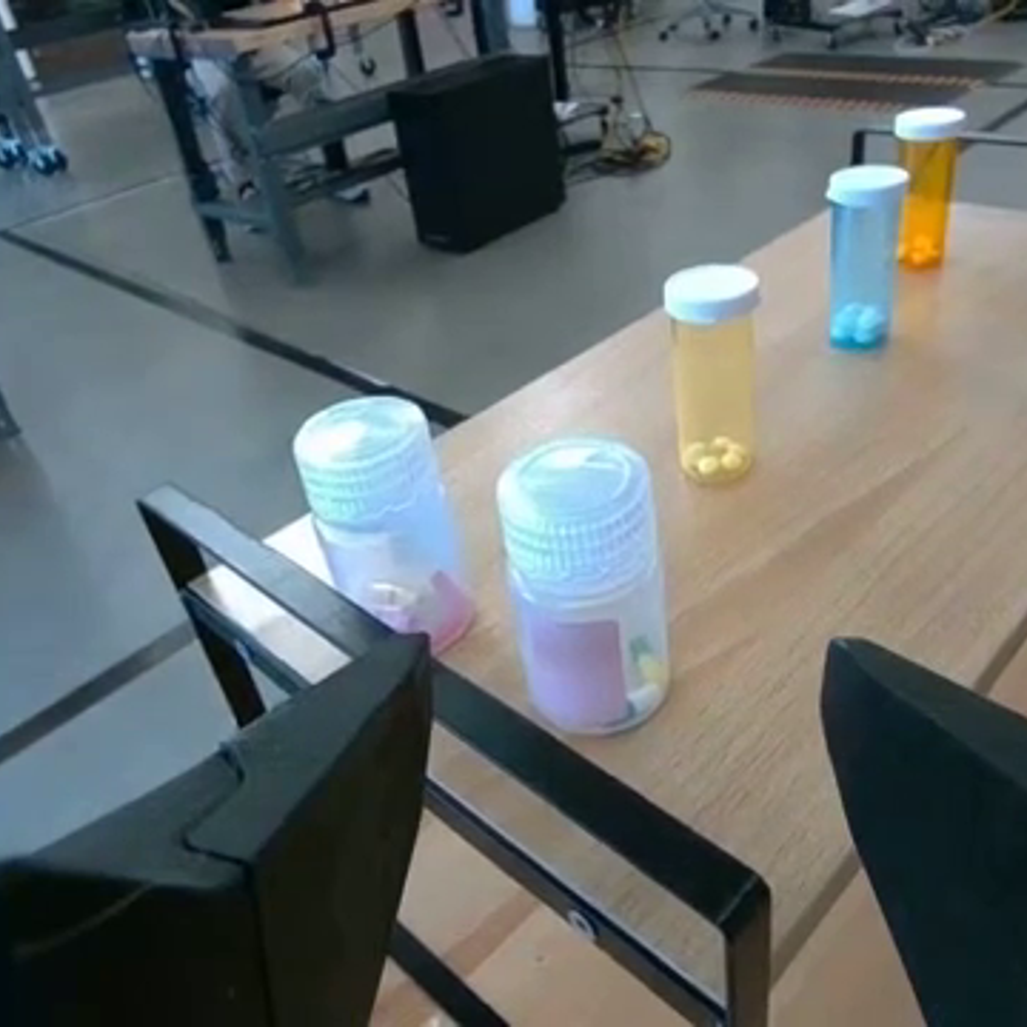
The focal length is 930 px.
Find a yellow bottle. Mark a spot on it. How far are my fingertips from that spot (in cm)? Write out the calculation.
Where the fingertips would meet: pixel (648, 682), depth ≈ 11.0 cm
Yellow bottle: pixel (711, 295), depth ≈ 26.0 cm
Ahead = object depth − fingertip depth = 26.0 − 11.0 = 15.0 cm
Right of the fingertips ≈ 3.2 cm
Down from the fingertips ≈ -8.3 cm
Total distance = √(ahead² + right² + down²) = √(15.0² + 3.2² + (-8.3)²) = 17.4 cm
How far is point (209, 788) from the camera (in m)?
0.067
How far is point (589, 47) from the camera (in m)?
4.953
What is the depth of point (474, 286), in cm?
307.0
